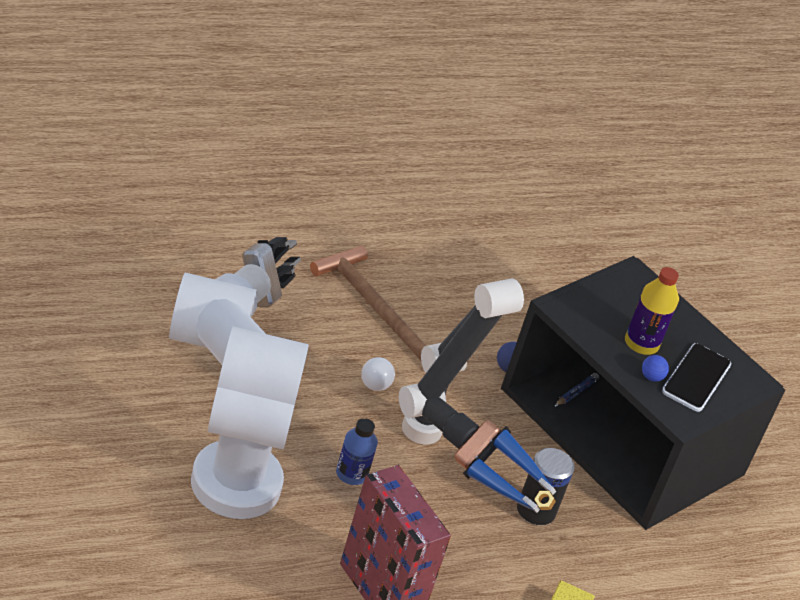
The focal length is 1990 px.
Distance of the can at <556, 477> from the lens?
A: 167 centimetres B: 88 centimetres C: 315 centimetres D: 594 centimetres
C
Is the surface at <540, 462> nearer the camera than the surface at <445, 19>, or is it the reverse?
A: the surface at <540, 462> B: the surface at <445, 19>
A
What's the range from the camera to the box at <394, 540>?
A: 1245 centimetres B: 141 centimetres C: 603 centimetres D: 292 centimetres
D
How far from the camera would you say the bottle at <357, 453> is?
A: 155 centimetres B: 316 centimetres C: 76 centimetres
B
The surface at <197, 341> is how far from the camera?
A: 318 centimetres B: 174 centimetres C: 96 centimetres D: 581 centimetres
A
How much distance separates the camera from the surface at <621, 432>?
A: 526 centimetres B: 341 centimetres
B
